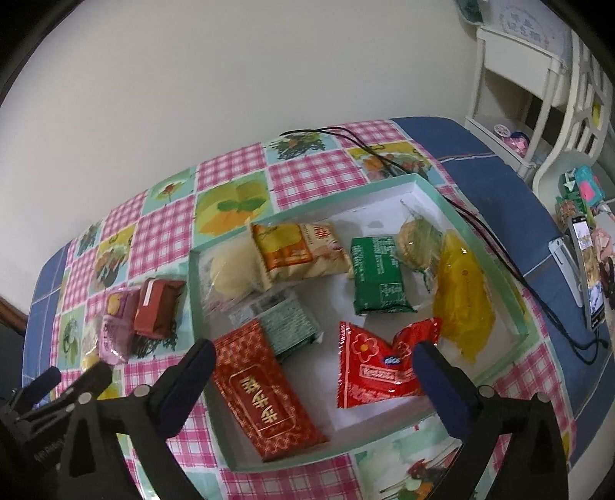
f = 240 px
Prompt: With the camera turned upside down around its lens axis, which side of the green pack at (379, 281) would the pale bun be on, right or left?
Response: right

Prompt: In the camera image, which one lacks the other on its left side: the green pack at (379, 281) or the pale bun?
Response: the pale bun

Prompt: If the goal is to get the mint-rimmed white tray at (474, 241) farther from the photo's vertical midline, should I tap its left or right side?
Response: left

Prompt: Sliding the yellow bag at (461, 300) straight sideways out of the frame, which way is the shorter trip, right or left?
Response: right

